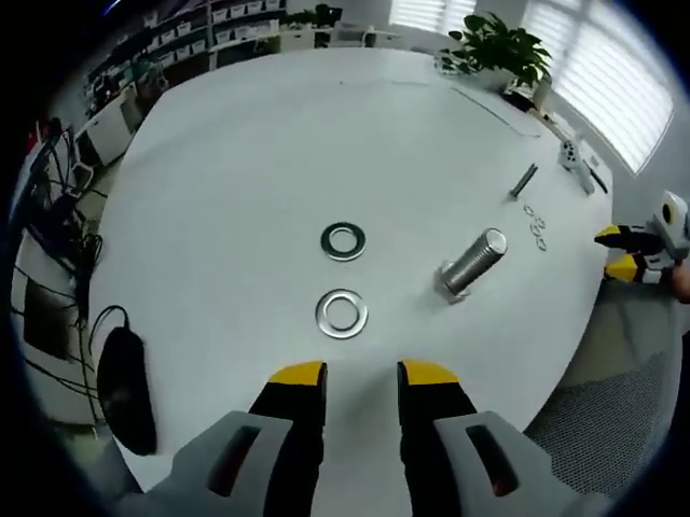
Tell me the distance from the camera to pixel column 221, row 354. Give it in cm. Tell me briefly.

Estimated at 13.2 centimeters.

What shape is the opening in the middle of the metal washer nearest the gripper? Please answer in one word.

Round

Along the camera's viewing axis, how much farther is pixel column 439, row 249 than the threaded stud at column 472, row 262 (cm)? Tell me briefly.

Approximately 6.0 centimeters.

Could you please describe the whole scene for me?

A wide white table holds some metal hardware, including flat rings and bolts, with a gripper with yellow-tipped fingers in the foreground. A leafy green plant and bright windows with blinds are at the far right, and shelves of bins stand at the far left. Dark cables hang beside the table on the left.

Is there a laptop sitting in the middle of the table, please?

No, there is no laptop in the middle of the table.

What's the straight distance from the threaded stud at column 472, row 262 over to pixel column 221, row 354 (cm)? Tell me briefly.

About 18.2 centimeters.

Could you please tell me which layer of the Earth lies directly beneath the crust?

The mantle

